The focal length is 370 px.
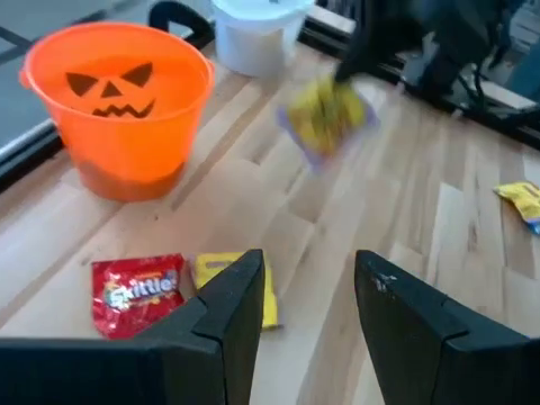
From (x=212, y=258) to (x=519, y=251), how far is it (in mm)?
382

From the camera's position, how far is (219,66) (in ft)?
1.82

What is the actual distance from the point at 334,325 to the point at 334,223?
0.391 feet

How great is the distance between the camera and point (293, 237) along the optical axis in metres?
0.38

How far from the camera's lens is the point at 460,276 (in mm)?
399

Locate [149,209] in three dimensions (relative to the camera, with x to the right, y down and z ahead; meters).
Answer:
(-0.120, 0.007, 0.366)

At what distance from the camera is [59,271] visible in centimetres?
30.9

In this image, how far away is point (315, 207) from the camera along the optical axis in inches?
16.41

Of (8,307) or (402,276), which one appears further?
(8,307)

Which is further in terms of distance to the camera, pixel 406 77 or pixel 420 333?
pixel 406 77

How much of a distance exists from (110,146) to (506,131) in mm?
629

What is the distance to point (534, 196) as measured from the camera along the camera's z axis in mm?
506

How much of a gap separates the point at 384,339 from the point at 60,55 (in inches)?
14.46

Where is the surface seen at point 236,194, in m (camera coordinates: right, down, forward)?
(-0.036, -0.009, 0.404)

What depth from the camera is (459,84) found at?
636 millimetres

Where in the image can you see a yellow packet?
(270, 302)

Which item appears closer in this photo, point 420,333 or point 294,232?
point 420,333

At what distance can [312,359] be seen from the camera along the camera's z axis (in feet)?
1.01
